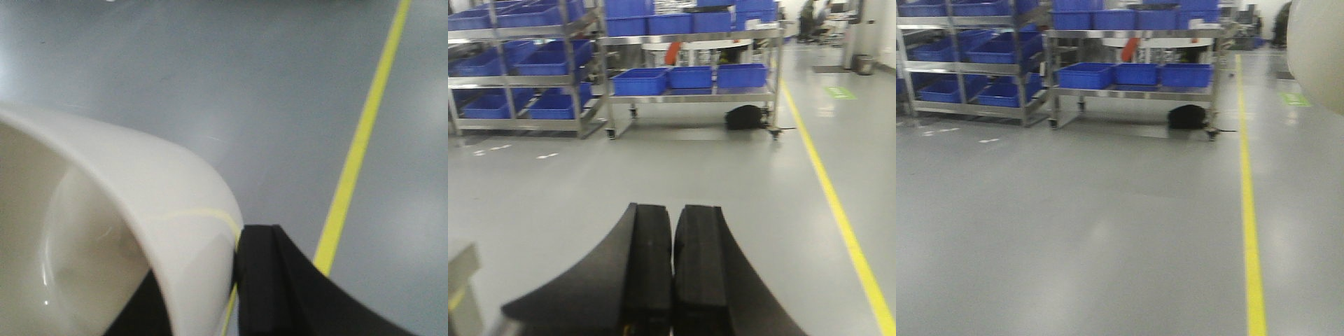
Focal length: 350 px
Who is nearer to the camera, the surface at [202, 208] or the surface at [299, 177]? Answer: surface at [202, 208]
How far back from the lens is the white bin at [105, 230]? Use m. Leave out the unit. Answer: 0.172
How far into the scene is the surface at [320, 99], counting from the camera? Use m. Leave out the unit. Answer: 1.684
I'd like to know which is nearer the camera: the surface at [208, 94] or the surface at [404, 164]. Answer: surface at [404, 164]
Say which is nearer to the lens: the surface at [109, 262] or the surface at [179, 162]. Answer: surface at [179, 162]
